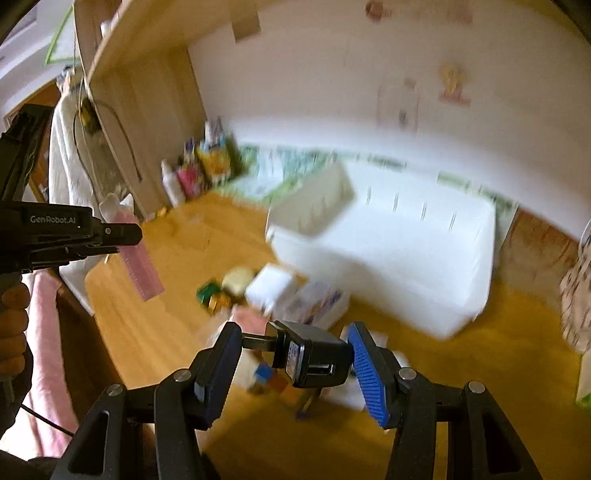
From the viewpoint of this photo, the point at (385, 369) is 7.4 cm away.
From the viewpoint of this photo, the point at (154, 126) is 52.4 cm away.
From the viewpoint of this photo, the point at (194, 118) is 61.2 cm away.
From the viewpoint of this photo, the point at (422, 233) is 40.1 cm away.
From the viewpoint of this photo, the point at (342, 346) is 10.0 cm away.
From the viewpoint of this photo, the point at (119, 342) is 31.9 cm away.
